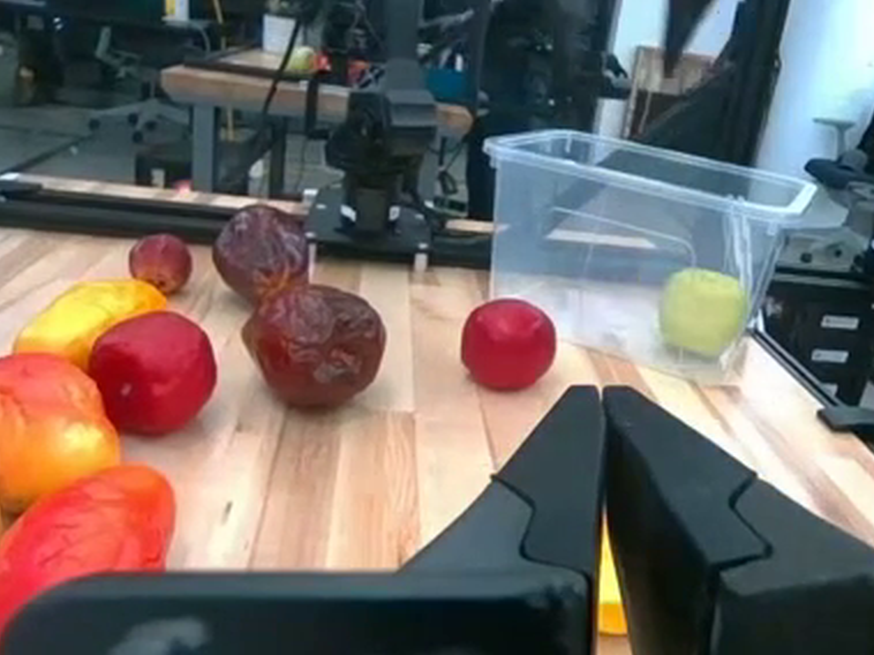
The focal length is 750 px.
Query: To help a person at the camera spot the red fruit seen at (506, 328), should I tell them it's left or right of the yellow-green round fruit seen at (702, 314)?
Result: left
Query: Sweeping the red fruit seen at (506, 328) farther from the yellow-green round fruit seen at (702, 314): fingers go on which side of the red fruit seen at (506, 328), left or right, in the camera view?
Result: right
